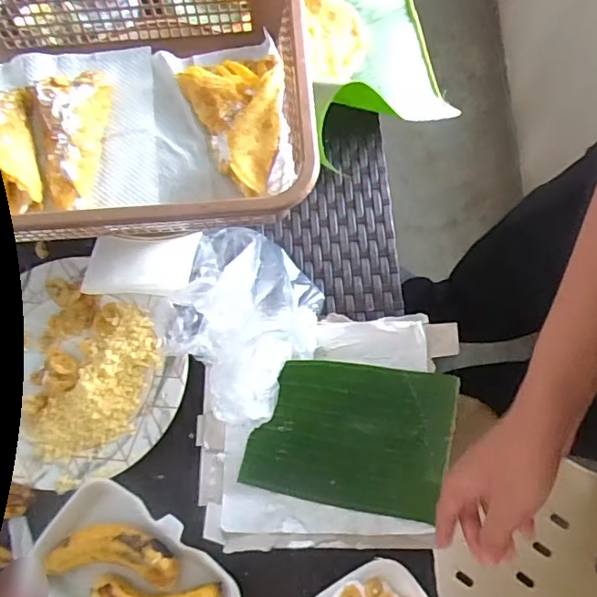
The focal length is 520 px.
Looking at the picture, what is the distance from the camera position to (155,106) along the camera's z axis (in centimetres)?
50.7

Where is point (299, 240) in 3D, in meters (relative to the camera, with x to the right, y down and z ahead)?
(0.001, -0.062, 0.561)

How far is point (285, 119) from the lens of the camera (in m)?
0.480

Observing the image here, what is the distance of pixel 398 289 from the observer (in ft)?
1.814

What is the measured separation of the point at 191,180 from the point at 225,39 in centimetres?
16.3

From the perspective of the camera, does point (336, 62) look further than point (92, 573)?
Yes

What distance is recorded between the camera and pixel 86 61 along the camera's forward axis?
20.60 inches

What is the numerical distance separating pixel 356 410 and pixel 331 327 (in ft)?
0.276

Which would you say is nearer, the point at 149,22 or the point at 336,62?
the point at 149,22

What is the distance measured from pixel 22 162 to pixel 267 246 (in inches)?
9.25

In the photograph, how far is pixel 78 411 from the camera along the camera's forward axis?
48.5 centimetres

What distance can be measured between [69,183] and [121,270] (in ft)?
0.311

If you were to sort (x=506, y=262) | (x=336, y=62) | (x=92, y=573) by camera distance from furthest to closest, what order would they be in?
(x=506, y=262) → (x=336, y=62) → (x=92, y=573)

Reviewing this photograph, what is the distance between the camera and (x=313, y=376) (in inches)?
19.76

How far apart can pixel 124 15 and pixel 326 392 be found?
16.17 inches

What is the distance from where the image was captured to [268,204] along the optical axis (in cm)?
40.0

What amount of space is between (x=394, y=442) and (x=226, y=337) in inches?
8.58

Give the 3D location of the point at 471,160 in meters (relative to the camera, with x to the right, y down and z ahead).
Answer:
(0.429, -0.343, 1.297)

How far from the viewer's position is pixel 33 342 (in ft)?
1.714

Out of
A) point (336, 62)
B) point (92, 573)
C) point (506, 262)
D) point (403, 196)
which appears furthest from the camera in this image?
point (403, 196)

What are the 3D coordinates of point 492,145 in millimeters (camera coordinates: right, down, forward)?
(477, -376, 1288)

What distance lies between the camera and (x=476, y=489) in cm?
37.9

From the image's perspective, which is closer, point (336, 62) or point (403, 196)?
point (336, 62)
